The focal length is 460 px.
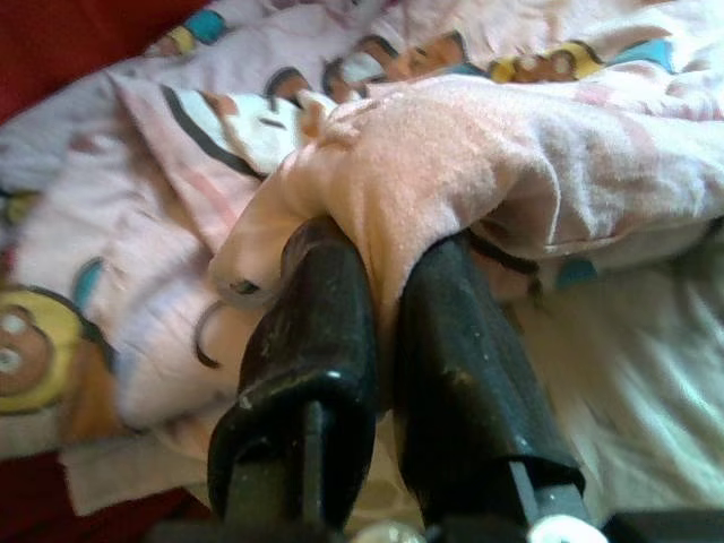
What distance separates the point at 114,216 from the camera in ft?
0.664

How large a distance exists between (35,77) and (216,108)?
0.414 feet

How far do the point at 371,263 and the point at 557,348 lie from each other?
0.162 m

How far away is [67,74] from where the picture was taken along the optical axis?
0.275m

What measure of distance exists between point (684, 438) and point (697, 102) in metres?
0.131

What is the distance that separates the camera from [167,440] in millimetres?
208

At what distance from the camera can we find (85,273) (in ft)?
0.623

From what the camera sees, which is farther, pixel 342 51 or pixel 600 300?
pixel 342 51

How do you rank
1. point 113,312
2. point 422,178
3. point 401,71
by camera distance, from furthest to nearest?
point 401,71 → point 113,312 → point 422,178

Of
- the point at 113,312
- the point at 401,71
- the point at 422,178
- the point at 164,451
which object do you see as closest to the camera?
the point at 422,178

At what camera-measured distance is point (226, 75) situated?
265 mm

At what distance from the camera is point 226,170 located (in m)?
0.214

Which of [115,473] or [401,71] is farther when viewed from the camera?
[401,71]

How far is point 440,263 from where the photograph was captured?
0.202ft

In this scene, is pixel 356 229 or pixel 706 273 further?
pixel 706 273

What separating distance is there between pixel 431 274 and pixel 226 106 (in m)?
0.200

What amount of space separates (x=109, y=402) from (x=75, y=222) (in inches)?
3.13

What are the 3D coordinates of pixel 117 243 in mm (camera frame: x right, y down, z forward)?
(-110, -9, 198)

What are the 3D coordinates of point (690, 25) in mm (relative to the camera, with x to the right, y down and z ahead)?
(174, -128, 243)

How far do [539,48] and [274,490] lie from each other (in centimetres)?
29.7

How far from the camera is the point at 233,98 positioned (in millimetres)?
231

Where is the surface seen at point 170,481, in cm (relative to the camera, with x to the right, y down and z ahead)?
(-10.0, 11.1, 22.8)

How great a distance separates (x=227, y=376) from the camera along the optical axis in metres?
0.192
